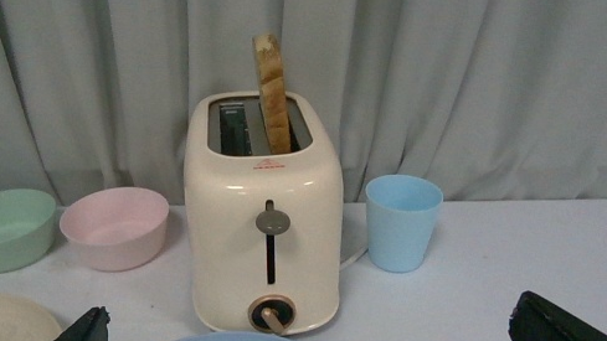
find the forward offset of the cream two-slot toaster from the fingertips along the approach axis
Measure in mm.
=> 230
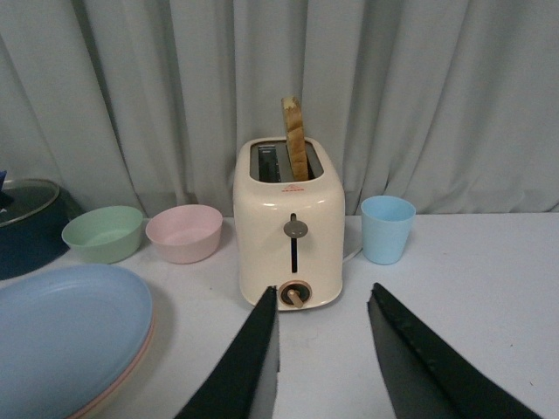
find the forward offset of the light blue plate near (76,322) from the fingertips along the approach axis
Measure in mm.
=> 228
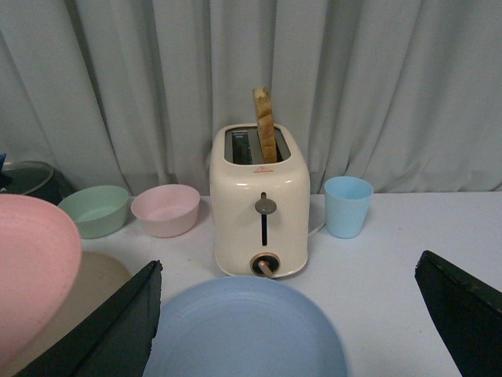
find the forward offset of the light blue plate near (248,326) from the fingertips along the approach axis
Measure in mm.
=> 169
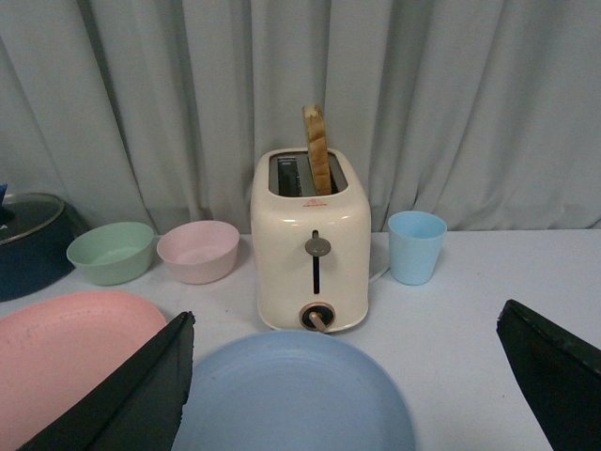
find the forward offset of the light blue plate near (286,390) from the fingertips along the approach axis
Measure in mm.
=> 170
